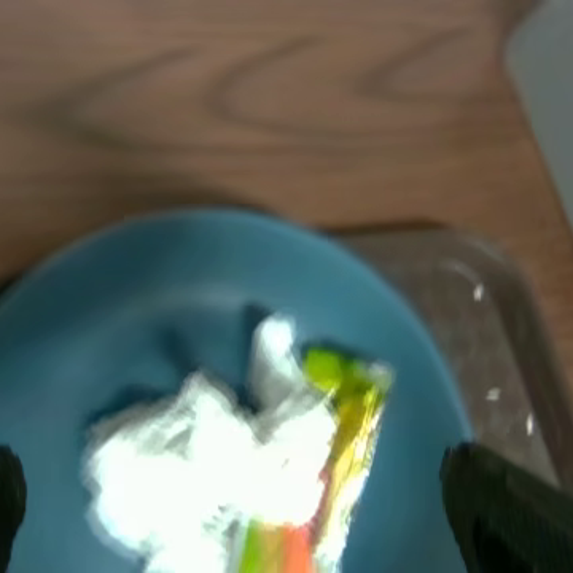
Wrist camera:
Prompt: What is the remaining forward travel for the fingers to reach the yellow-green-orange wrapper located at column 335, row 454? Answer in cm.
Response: 9.3

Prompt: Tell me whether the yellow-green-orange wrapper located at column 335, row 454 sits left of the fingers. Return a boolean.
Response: false

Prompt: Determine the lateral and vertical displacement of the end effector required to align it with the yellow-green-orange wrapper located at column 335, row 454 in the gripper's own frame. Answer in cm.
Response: 4.5 right, 8.6 down

